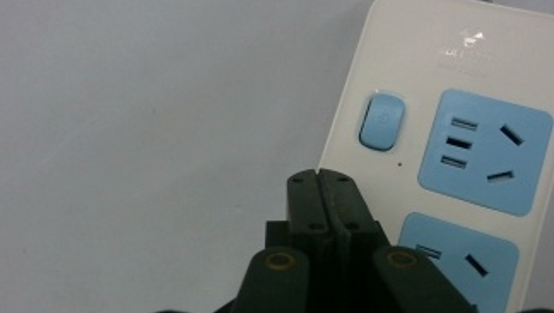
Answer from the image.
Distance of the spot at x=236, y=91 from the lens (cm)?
16.8

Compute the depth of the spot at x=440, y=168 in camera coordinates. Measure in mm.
116

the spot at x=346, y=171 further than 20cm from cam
No.

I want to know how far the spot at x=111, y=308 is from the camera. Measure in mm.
157

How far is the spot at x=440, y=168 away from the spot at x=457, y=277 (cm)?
3.4

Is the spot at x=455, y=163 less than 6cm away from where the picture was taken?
No.

